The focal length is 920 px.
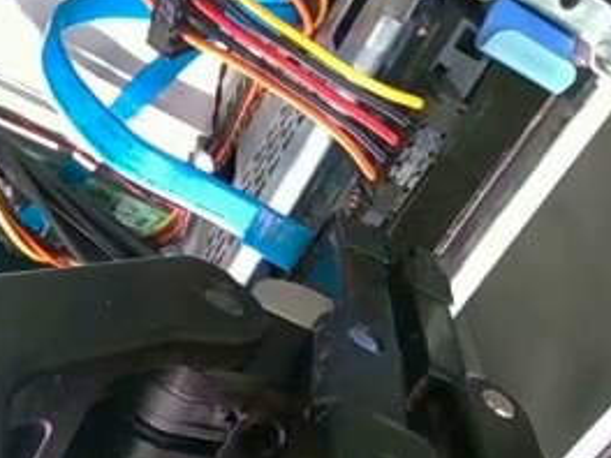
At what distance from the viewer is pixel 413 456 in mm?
95

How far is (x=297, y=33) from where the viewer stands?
158mm

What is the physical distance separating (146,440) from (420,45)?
8.8 cm

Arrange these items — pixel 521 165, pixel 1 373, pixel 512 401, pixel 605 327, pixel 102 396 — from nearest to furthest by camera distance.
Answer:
pixel 1 373 < pixel 102 396 < pixel 512 401 < pixel 521 165 < pixel 605 327

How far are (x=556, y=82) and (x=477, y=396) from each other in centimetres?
5.9

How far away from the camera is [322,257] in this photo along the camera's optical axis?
155 millimetres

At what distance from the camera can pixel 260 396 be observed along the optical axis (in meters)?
0.117

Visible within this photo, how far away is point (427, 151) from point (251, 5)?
38 millimetres

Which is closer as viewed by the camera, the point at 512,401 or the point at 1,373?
the point at 1,373

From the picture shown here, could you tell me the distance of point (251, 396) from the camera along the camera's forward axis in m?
0.116

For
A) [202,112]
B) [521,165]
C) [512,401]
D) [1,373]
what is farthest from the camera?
[202,112]

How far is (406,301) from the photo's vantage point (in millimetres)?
146

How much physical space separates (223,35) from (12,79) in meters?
0.180

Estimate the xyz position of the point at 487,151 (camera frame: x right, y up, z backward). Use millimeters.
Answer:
(34, 14, -172)

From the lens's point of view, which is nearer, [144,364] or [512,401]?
[144,364]

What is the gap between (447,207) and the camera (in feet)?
0.580

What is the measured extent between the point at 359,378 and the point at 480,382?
0.086 ft

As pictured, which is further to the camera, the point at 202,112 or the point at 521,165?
the point at 202,112

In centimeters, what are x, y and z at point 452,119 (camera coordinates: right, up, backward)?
(2.5, 1.8, -16.0)

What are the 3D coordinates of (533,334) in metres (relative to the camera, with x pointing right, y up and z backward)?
(0.065, -0.030, -0.259)

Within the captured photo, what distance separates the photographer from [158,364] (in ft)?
0.343

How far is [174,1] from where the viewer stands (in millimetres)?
162

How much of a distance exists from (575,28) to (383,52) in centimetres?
3.3
